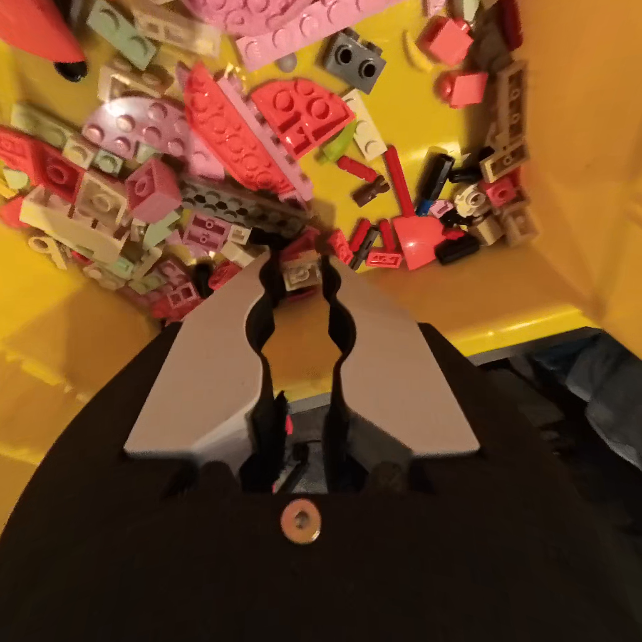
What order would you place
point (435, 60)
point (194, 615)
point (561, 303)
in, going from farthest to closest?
point (561, 303) → point (435, 60) → point (194, 615)

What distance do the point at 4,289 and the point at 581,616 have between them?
0.167m

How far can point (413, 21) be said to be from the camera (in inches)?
3.57

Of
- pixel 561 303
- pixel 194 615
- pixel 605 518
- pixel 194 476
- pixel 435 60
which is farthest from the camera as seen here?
pixel 605 518

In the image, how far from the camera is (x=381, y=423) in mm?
71

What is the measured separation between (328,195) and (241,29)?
61 millimetres

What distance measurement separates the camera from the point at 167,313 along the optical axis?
16.5cm

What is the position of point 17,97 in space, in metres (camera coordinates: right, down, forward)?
(-0.094, -0.070, 0.094)

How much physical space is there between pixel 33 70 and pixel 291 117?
0.253 feet

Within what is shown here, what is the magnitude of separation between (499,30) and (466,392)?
0.341 feet

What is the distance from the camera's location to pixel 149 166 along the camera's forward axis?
0.108 metres

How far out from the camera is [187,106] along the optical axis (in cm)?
9.5

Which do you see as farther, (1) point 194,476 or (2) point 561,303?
(2) point 561,303

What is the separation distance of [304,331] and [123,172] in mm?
97

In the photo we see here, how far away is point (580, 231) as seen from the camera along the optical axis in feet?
0.359

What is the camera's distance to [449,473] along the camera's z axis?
0.211ft

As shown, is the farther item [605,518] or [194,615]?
[605,518]

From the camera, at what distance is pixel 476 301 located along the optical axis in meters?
0.135

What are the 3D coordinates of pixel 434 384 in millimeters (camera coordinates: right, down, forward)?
(26, 14, 80)

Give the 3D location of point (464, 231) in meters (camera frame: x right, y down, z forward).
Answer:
(0.061, -0.040, 0.145)

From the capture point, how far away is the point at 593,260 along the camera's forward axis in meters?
0.110

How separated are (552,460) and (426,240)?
0.099m
